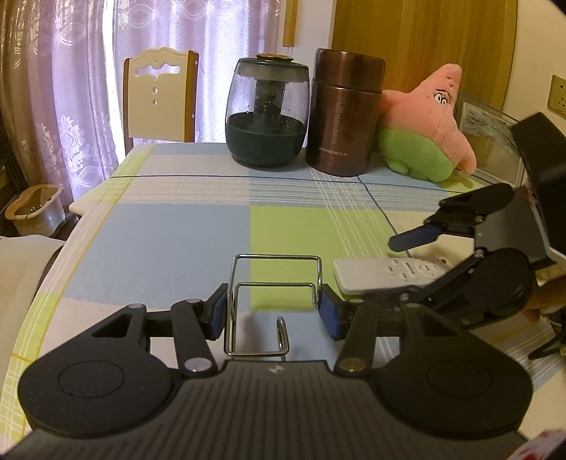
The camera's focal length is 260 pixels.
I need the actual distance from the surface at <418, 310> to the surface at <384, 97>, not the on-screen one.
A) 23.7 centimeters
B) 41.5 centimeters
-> B)
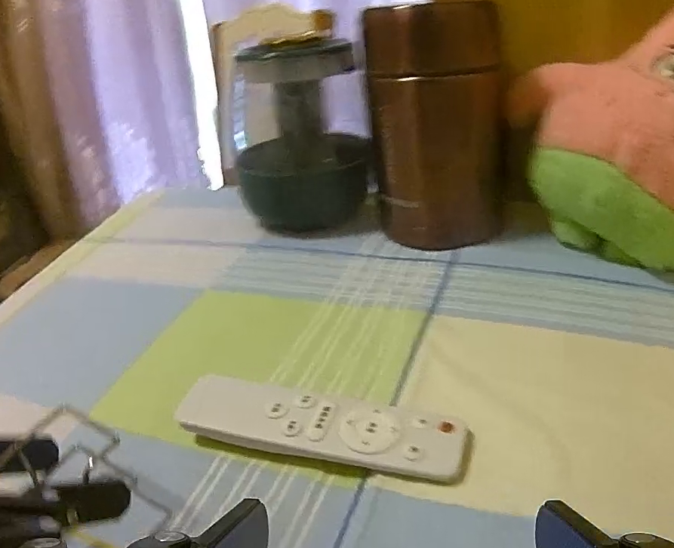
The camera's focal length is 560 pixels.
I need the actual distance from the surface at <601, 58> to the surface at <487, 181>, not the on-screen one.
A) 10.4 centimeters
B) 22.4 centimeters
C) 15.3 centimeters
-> C)
